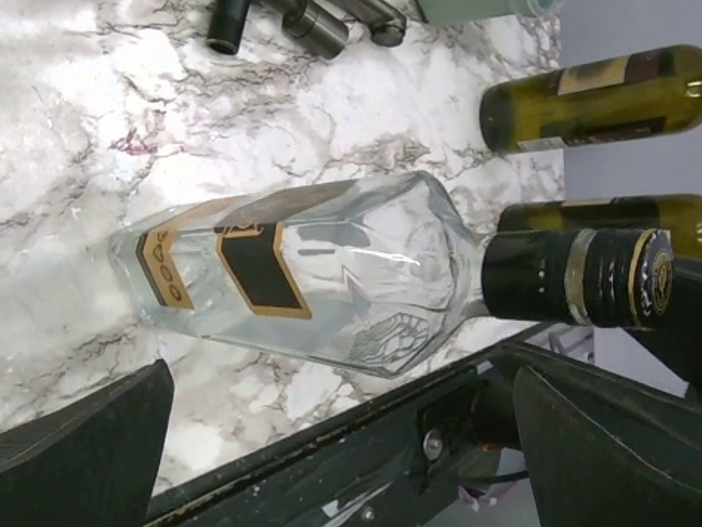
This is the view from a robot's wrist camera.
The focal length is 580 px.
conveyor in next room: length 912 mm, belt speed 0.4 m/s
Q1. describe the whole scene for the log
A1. A clear glass bottle with a black cap and black-and-gold labels appears on a white marble-pattern surface, between dark gripper jaws at the bottom of the frame. Two green glass bottles are at the right, partly cut off. Some black cylindrical parts and a pale green object are at the top edge.

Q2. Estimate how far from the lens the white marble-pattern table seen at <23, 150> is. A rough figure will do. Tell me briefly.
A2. 12 inches from the camera.

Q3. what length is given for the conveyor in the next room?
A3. The conveyor's length is given as 912 mm.

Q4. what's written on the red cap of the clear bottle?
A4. The cap is black, not red.

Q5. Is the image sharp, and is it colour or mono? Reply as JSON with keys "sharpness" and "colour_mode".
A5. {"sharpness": "slightly soft", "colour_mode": "colour"}

